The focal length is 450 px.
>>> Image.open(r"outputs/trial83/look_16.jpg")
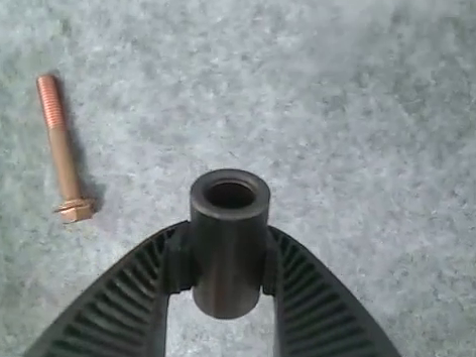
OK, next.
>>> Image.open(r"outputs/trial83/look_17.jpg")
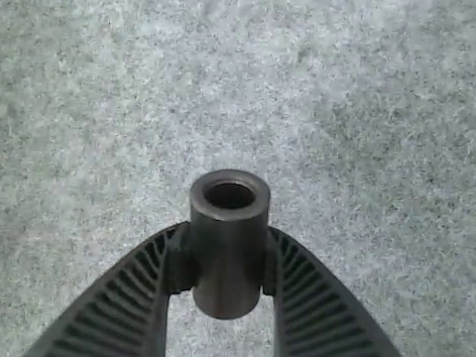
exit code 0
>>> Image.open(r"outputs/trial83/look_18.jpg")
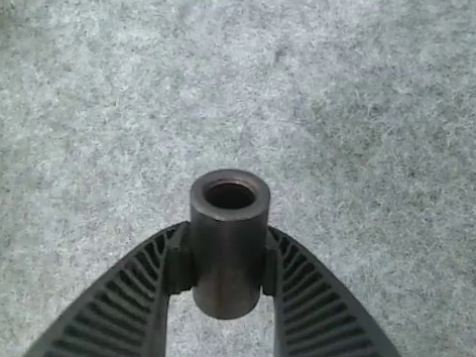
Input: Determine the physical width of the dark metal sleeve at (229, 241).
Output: I'd estimate 20 mm.
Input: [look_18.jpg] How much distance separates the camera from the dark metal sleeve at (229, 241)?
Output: Maybe 111 mm.
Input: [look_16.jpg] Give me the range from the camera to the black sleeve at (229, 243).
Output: Approximately 111 mm.
